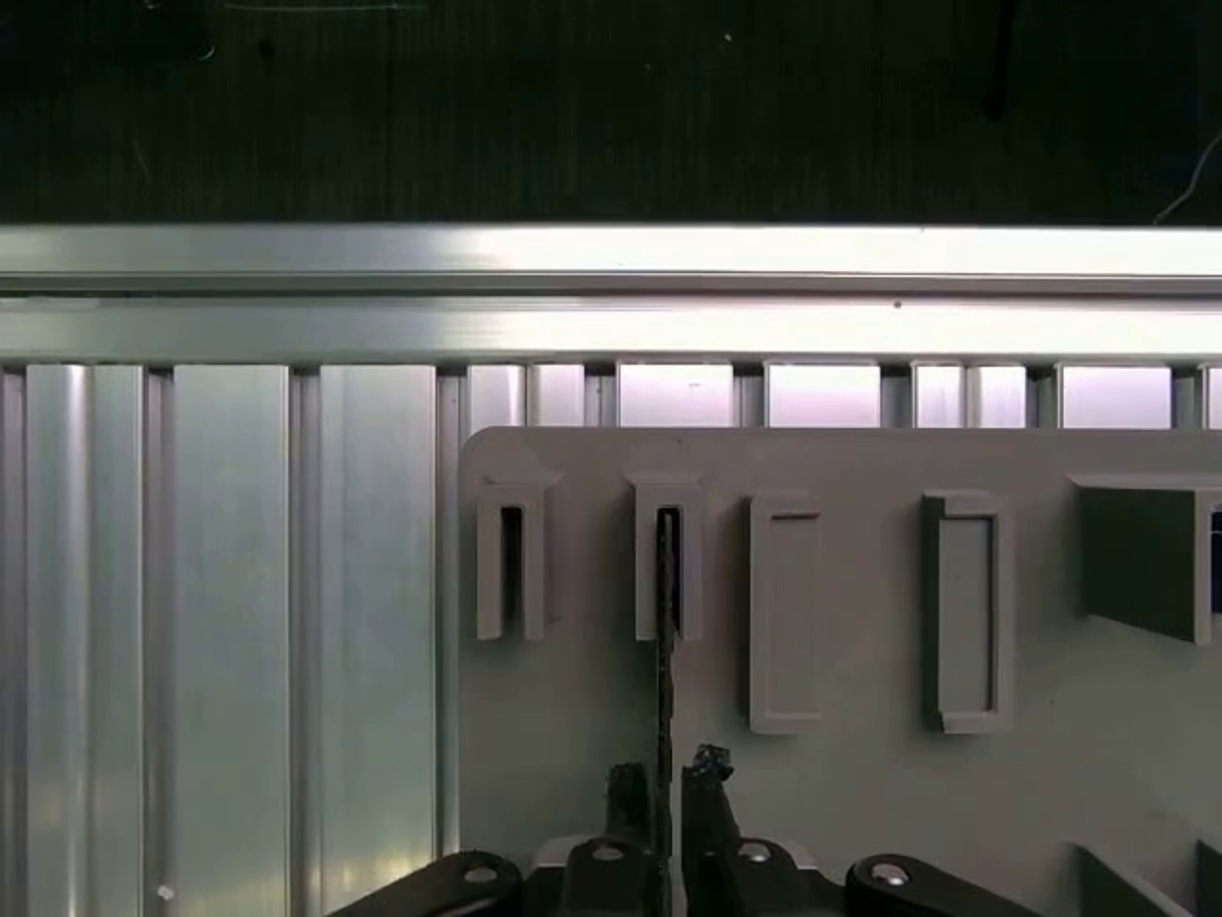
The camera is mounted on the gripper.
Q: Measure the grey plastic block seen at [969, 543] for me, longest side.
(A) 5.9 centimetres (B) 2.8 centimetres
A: (A)
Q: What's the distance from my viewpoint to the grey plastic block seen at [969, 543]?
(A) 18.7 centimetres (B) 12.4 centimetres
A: (A)
